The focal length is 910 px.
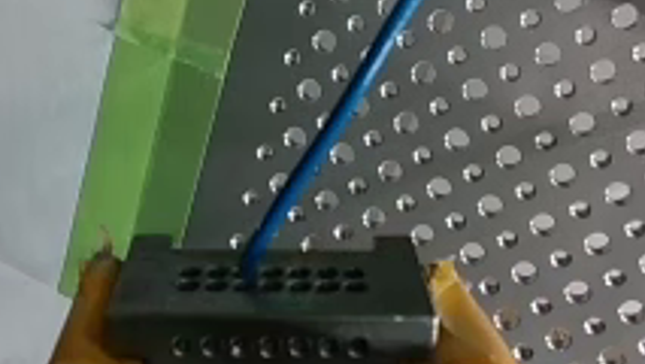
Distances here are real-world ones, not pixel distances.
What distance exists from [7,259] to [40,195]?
0.119 ft

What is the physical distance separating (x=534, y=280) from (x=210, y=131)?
139 millimetres

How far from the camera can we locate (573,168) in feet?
1.121

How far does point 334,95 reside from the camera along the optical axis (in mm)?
355

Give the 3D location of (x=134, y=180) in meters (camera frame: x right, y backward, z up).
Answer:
(-0.080, -0.381, 0.001)

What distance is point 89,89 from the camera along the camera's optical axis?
37.8 centimetres

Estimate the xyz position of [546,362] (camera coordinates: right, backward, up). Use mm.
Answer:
(86, -359, -69)

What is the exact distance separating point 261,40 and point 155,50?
0.045 meters

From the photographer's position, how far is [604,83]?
333mm

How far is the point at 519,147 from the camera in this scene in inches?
13.56

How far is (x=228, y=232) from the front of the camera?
1.237 feet

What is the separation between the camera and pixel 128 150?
37.9 cm

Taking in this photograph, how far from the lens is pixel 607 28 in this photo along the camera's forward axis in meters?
0.329

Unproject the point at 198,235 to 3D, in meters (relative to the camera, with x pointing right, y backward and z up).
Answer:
(-0.052, -0.381, -0.022)

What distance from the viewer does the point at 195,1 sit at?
14.15 inches

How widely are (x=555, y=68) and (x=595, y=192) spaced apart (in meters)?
0.048

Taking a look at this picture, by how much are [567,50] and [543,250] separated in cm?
7.5

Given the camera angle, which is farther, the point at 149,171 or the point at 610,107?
the point at 149,171
